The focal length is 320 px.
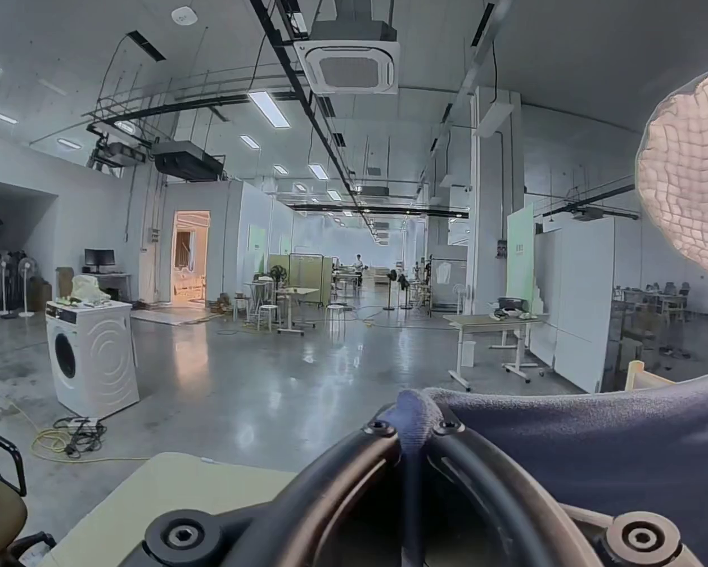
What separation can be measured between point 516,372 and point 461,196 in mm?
4962

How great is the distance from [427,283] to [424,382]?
398.1 cm

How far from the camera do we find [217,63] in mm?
4850

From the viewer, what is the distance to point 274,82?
4.499m

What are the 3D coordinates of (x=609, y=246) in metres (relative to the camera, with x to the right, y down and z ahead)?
(2.307, -0.323, 2.262)

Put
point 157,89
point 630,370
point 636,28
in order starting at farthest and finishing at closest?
point 157,89 > point 636,28 > point 630,370

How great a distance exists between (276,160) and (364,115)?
2457 millimetres

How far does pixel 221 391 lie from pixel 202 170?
17.801ft

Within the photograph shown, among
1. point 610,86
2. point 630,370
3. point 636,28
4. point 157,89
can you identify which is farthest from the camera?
point 157,89

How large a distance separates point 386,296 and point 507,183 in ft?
11.982

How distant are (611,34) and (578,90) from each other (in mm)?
1883

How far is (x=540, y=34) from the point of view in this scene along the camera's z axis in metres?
3.474

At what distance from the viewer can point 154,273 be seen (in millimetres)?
6851

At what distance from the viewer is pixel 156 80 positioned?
5.248 meters

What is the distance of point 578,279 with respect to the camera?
9.297 ft

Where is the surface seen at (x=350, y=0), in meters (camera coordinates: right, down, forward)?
(-0.280, -4.233, 3.600)

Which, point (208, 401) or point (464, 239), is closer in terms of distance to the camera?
point (208, 401)

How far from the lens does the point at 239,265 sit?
6.893 meters

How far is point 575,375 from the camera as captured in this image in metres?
2.771

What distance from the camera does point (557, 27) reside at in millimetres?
3166

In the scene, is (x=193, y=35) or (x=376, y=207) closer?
(x=193, y=35)

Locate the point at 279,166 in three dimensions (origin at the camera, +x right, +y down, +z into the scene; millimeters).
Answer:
(-1960, -2910, 7724)

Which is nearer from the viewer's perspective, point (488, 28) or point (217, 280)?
point (488, 28)
